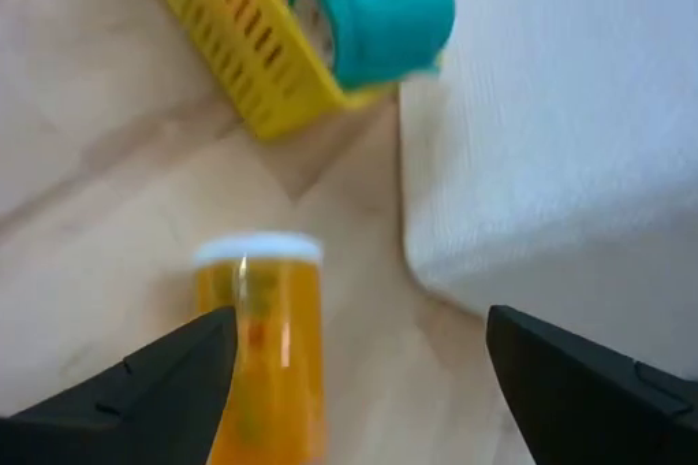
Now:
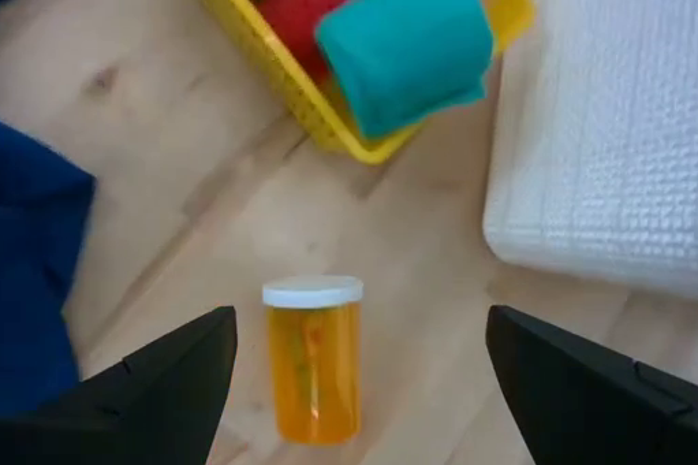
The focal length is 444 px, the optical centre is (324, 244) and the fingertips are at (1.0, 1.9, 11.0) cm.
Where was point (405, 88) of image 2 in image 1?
[393, 31]
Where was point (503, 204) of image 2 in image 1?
[427, 222]
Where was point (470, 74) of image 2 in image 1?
[434, 45]
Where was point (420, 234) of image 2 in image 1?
[351, 251]
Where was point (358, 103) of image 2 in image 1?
[348, 33]
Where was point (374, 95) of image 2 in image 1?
[365, 28]
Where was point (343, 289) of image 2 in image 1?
[313, 242]
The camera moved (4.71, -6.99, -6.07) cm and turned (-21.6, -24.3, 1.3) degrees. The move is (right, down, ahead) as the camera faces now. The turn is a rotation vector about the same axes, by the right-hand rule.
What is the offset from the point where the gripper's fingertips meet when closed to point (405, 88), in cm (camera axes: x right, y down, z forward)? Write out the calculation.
Match in image 1: (393, 31)
Lens distortion: small
Without the rotation = (393, 31) rotated by (21.6, 24.3, -1.3) degrees = (681, -337)
Disparity in y = -337 − 88 = -425 px
Pixels from centre = -337 − 244 = -581 px
Depth = (focal length × move down − pixels from centre × move ahead) ÷ disparity = (444 × (-6.99) − (-581) × (-6.07)) ÷ (-425) = (-3103.56 − 3526.67) ÷ (-425) = -6630.23 ÷ (-425) = 15.6 cm
Right of the camera = (x − centre x) × depth ÷ focal length = (405 − 324) × 15.6 ÷ 444 = 2.8 cm
Down from the camera = (y − centre y) × depth ÷ focal length = (88 − 244) × 15.6 ÷ 444 = -5.5 cm
From the fingertips = (right, down, depth) − fingertips = (2.8, -5.5, 15.6) − (1.0, 1.9, 11.0) = (1.8, -7.4, 4.6) cm
Would closing now pinch that exact spot? no
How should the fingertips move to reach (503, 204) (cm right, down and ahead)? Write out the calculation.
Match in image 1: (427, 222)
Lens distortion: small
Without the rotation = (427, 222) rotated by (21.6, 24.3, -1.3) degrees = (691, 4)
Disparity in y = 4 − 204 = -200 px
Pixels from centre = 4 − 244 = -240 px
Depth = (focal length × move down − pixels from centre × move ahead) ÷ disparity = (444 × (-6.99) − (-240) × (-6.07)) ÷ (-200) = (-3103.56 − 1456.8) ÷ (-200) = -4560.36 ÷ (-200) = 22.8 cm
Right of the camera = (x − centre x) × depth ÷ focal length = (503 − 324) × 22.8 ÷ 444 = 9.2 cm
Down from the camera = (y − centre y) × depth ÷ focal length = (204 − 244) × 22.8 ÷ 444 = -2.1 cm
From the fingertips = (right, down, depth) − fingertips = (9.2, -2.1, 22.8) − (1.0, 1.9, 11.0) = (8.2, -4.0, 11.8) cm
Would closing now pinch that exact spot? no
